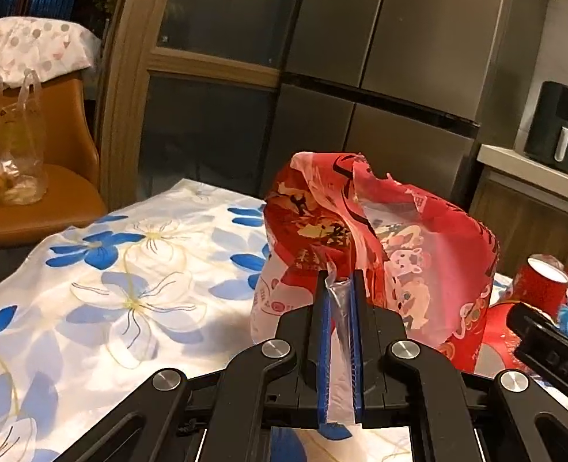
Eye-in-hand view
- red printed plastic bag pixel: (x=402, y=255)
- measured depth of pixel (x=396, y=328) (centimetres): 9.0
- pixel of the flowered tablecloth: (x=86, y=307)
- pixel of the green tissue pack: No green tissue pack in this image
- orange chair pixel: (x=67, y=131)
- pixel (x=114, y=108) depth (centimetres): 87.4
